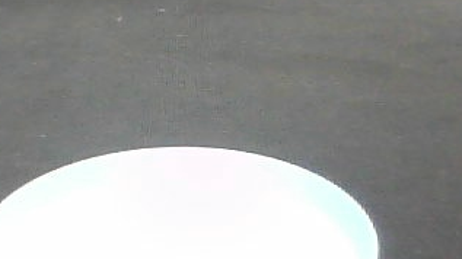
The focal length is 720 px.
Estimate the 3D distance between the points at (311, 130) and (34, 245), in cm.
23.3
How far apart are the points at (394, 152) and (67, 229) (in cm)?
22.2
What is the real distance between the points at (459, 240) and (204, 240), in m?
0.13
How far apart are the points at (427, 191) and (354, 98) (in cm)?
16.1
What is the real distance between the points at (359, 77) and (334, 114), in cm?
9.8
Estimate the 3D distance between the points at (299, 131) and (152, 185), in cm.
14.2
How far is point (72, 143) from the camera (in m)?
0.49
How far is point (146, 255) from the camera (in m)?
0.34
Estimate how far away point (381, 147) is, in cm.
47.3
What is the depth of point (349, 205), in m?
0.36
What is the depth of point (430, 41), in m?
0.71
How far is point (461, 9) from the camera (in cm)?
81.7
